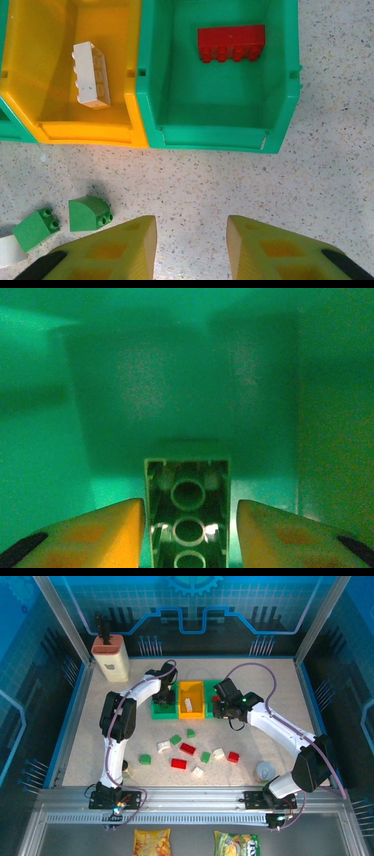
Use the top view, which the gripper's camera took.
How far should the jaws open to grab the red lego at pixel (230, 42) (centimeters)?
3.4 centimeters.

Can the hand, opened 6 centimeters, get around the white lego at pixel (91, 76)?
Yes.

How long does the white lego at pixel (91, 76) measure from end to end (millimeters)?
69 millimeters.

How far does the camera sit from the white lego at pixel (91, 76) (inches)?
9.1 inches.

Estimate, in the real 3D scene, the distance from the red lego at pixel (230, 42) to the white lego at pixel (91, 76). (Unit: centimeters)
14.2 centimeters.

